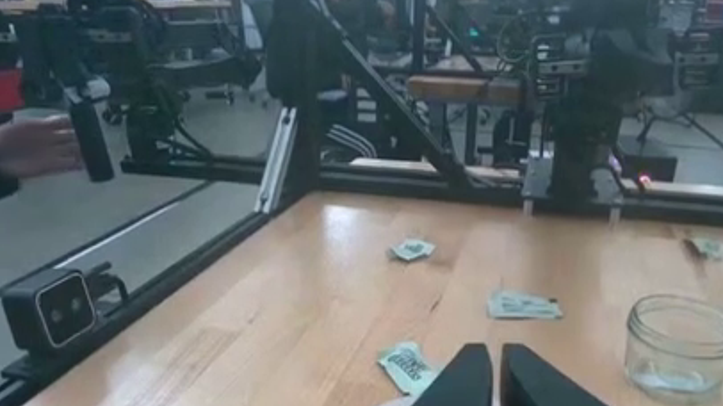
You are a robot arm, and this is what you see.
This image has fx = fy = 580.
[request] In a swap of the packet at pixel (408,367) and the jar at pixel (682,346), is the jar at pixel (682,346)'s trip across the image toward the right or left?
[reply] left
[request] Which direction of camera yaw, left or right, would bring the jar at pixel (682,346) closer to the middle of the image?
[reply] right
